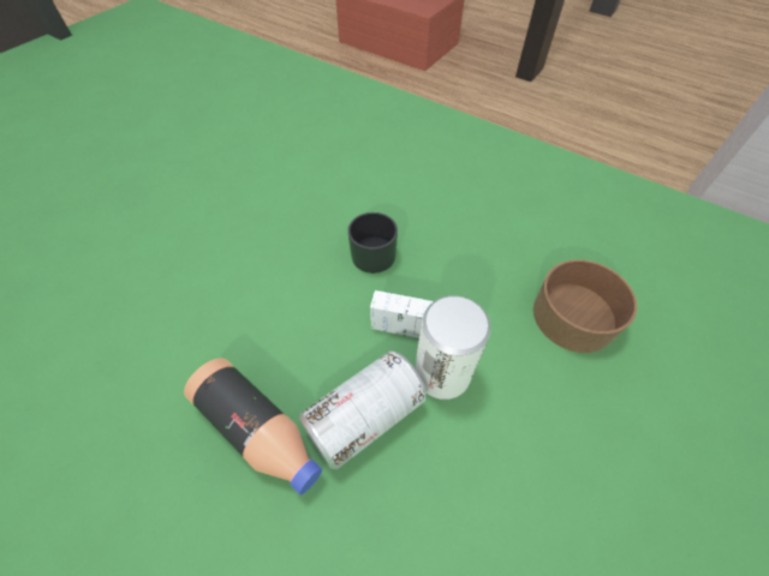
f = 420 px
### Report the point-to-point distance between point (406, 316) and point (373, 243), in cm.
15.9 cm

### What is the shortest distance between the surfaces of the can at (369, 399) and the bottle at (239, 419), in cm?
0.5 cm

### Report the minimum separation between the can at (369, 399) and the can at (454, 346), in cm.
0.9 cm

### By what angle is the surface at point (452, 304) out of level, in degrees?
1°

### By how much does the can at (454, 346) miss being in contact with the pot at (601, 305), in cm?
10.8 cm

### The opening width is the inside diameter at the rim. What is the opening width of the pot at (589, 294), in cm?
10.1 cm

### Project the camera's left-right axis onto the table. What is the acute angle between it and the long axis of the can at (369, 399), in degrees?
37°

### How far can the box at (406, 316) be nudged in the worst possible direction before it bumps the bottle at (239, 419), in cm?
14.8 cm

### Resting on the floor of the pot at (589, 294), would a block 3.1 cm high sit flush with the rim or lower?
yep

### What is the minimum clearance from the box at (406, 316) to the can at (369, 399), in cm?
4.6 cm

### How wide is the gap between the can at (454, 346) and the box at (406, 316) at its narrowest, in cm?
0.9 cm

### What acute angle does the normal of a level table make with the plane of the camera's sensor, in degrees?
55°

